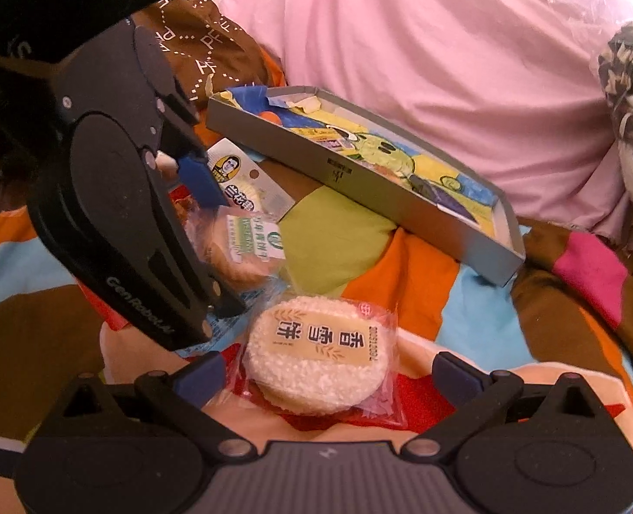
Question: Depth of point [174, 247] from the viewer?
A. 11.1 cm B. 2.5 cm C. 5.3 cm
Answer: A

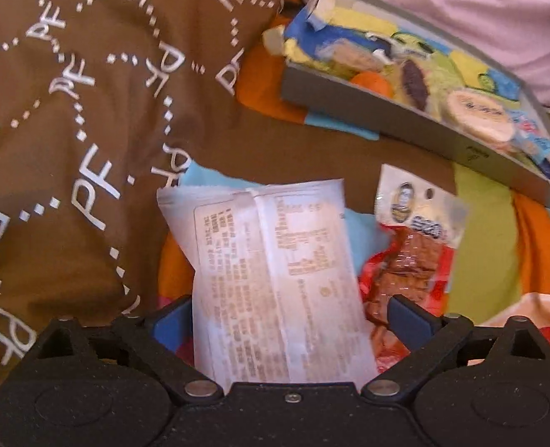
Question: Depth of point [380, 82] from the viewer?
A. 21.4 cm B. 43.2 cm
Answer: A

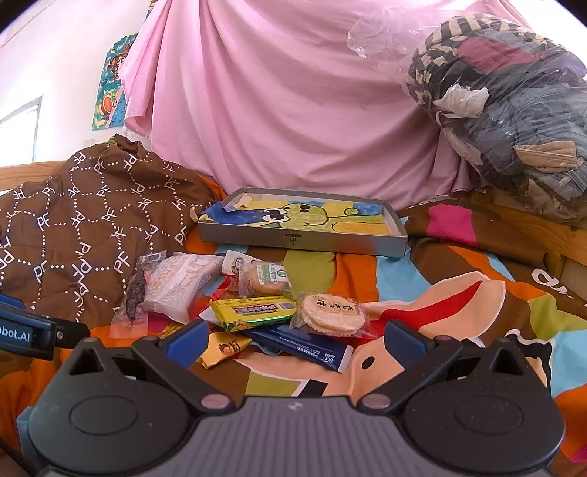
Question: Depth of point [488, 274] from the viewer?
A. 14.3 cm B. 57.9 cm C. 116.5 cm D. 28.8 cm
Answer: D

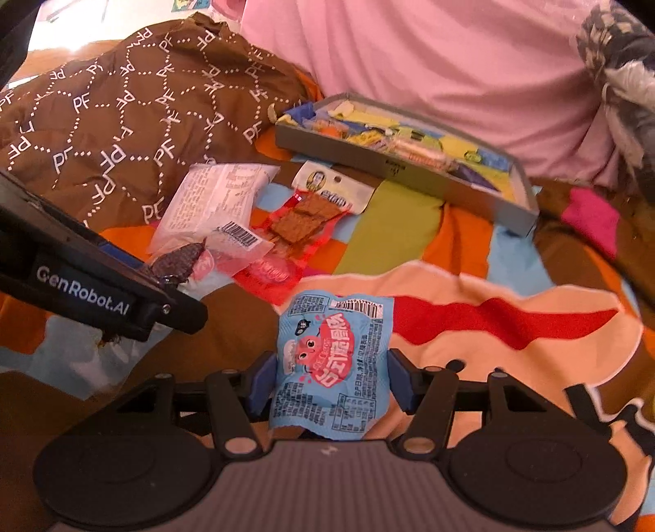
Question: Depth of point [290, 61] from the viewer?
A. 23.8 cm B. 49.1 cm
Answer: B

